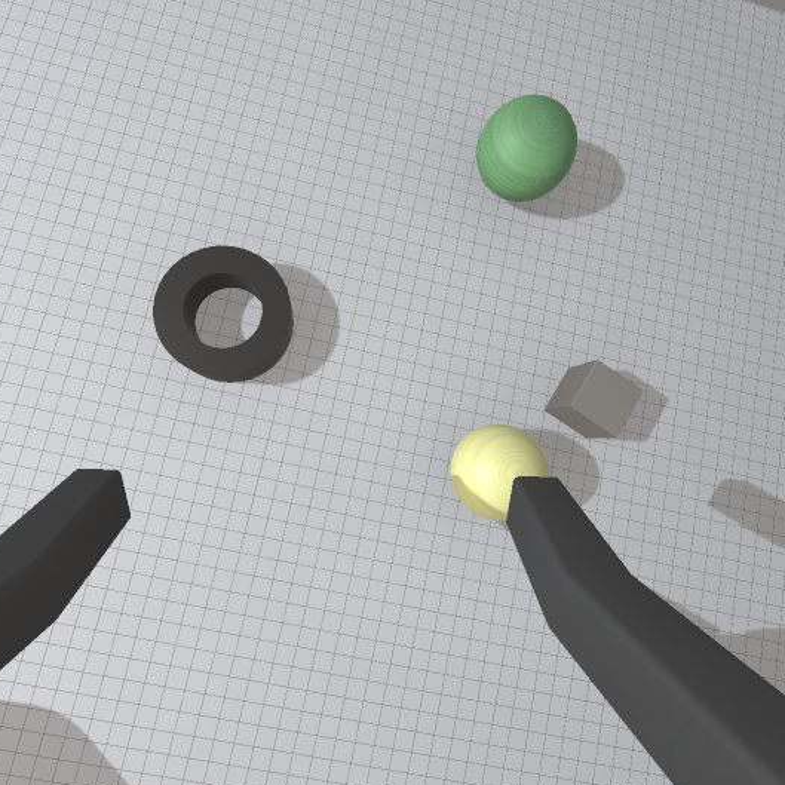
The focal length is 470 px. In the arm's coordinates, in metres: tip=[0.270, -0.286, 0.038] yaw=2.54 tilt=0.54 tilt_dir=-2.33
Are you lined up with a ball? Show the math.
Ball: at (494, 468)
Where the gripper would land: (319, 471)
Error right in the picture ≈ 0.067 m
Error up in the picture ≈ 0.003 m
Picture right, in the arm's axes = (cos(yaw), sin(yaw)) = (cos(2.54), sin(2.54)) = (-0.824, 0.566)
Picture up, in the arm's axes = (-sin(yaw), cos(yaw)) = (-0.566, -0.824)
Move = error right × picture right + error up × picture up = 0.067 × (-0.824, 0.566) + 0.003 × (-0.566, -0.824) = (-0.057, 0.035) m
New position = tip + move = (0.270, -0.286) + (-0.057, 0.035) = (0.213, -0.251) m
Length of the move = √((-0.057)² + 0.035²) = 0.067 m
Lined up (within 0.02 m)? 0.067 ≥ 0.02, so no
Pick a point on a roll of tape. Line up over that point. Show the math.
Roll of tape: at (202, 284)
Where the gripper would land: (319, 471)
Error right in the picture ≈ -0.052 m
Error up in the picture ≈ 0.079 m
Picture right, in the arm's axes = (cos(yaw), sin(yaw)) = (cos(2.54), sin(2.54)) = (-0.824, 0.566)
Picture up, in the arm's axes = (-sin(yaw), cos(yaw)) = (-0.566, -0.824)
Move = error right × picture right + error up × picture up = -0.052 × (-0.824, 0.566) + 0.079 × (-0.566, -0.824) = (-0.002, -0.095) m
New position = tip + move = (0.270, -0.286) + (-0.002, -0.095) = (0.268, -0.381) m
Length of the move = √((-0.002)² + (-0.095)²) = 0.095 m
Lined up to begin with (within 0.02 m)? 0.095 ≥ 0.02, so no
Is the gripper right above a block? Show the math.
Block: at (594, 399)
Where the gripper would land: (319, 471)
Error right in the picture ≈ 0.116 m
Error up in the picture ≈ 0.032 m
Picture right, in the arm's axes = (cos(yaw), sin(yaw)) = (cos(2.54), sin(2.54)) = (-0.824, 0.566)
Picture up, in the arm's axes = (-sin(yaw), cos(yaw)) = (-0.566, -0.824)
Move = error right × picture right + error up × picture up = 0.116 × (-0.824, 0.566) + 0.032 × (-0.566, -0.824) = (-0.114, 0.039) m
New position = tip + move = (0.270, -0.286) + (-0.114, 0.039) = (0.156, -0.247) m
Length of the move = √((-0.114)² + 0.039²) = 0.120 m
Lined up (within 0.02 m)? 0.120 ≥ 0.02, so no
